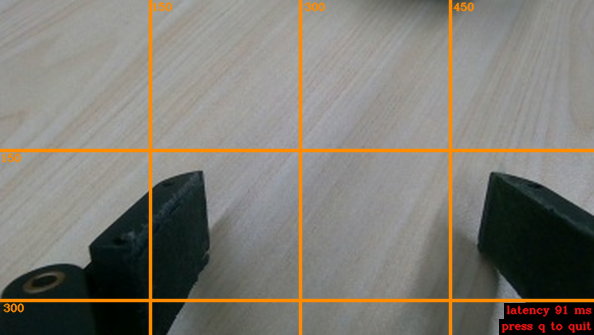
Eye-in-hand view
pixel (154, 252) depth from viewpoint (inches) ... 2.6
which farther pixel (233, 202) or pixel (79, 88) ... pixel (79, 88)
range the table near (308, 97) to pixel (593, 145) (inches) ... 3.9
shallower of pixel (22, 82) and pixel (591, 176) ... pixel (591, 176)
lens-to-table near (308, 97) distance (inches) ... 5.1
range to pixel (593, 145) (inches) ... 4.6
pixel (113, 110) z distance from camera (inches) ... 5.1
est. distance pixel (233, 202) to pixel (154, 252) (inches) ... 1.8
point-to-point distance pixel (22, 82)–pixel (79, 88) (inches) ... 0.9
